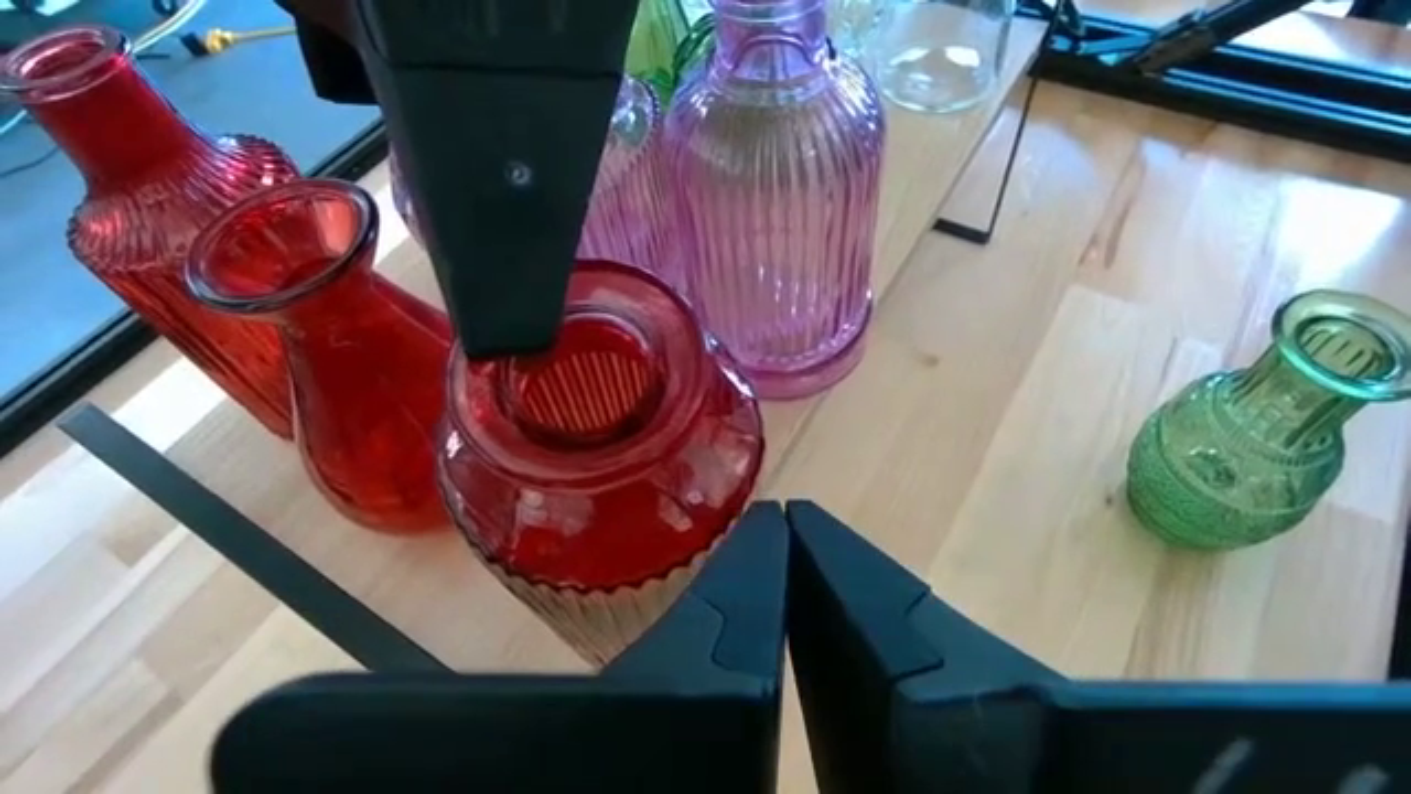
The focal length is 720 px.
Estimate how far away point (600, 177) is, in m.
0.219
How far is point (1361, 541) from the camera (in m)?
0.348
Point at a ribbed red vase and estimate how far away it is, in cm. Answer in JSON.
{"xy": [596, 477], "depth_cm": 10.6}
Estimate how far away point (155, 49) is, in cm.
255.1
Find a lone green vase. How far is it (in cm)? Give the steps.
Position in the image: (1266, 420)
Opposite edges: (1236, 372), (1330, 485)
Apparent size = √((1330 - 1236)² + (485 - 372)²) = 147 px
Physical size ≈ 5.9 cm
Depth = focal length · physical size / apparent size = 720 · 5.9 / 147 = 28.9 cm
